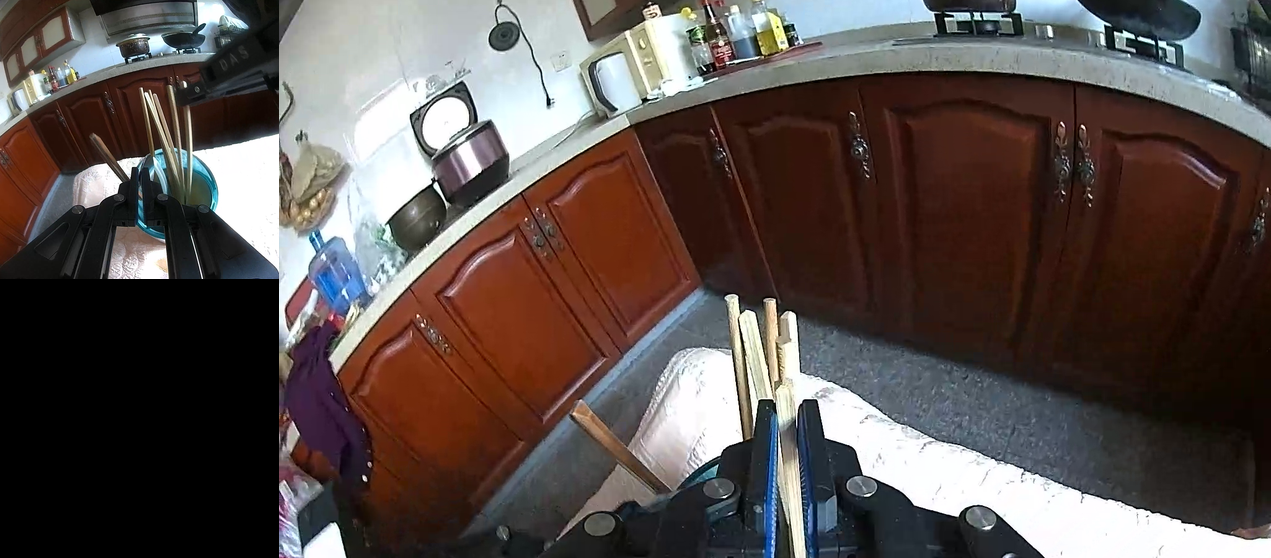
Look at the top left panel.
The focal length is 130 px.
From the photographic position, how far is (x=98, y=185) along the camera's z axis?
0.291 meters

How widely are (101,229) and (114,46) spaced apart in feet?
4.503

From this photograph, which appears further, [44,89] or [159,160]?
[44,89]

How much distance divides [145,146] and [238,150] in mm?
724

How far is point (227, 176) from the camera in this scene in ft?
0.802

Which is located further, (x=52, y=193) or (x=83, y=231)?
(x=52, y=193)

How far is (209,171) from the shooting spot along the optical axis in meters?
0.157

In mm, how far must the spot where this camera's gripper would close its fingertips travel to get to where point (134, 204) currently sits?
55

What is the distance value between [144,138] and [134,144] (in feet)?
0.292

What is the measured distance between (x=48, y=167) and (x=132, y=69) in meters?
1.103

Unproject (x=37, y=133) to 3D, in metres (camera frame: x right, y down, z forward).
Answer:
(-0.907, -0.057, 0.923)

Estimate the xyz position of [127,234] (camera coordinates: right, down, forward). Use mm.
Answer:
(-22, 184, 206)

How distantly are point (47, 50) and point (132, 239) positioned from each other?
4.645 ft

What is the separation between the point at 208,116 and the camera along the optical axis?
31.40 inches

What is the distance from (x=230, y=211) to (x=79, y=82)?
0.895 meters

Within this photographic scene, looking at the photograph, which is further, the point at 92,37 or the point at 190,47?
the point at 92,37

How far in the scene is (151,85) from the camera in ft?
2.356

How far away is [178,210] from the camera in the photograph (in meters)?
0.066

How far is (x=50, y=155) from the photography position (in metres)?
1.052

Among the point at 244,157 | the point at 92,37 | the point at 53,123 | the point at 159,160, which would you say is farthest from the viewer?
the point at 92,37

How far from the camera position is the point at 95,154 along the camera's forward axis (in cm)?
101.9

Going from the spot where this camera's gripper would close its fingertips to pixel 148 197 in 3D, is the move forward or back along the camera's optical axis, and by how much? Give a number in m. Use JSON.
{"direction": "back", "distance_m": 0.049}

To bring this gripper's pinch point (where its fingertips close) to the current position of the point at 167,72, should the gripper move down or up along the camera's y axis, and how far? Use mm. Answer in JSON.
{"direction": "up", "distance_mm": 416}

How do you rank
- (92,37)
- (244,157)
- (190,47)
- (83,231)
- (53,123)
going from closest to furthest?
(83,231)
(244,157)
(190,47)
(53,123)
(92,37)

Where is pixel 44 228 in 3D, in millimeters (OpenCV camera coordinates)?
(-771, 722, 684)

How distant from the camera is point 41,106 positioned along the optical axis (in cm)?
79.3

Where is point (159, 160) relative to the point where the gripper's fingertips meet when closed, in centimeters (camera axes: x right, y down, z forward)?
(3.1, -0.5, 6.2)
